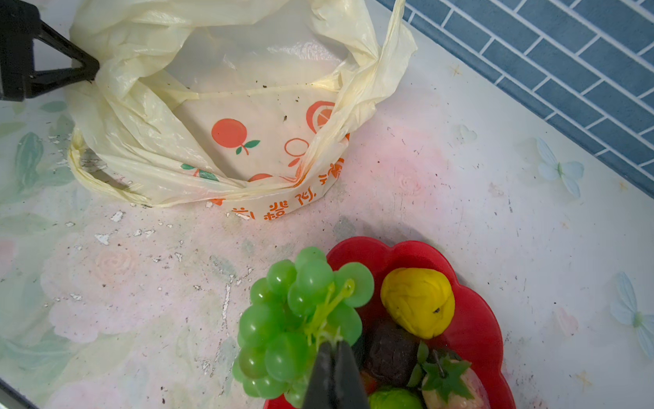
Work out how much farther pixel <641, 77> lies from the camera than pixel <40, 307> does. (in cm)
17.3 centimetres, approximately.
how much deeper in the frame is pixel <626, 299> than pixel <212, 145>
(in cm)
Around 6.7 centimetres deeper.
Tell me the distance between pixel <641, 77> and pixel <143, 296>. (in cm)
They're about 77.4 centimetres apart.
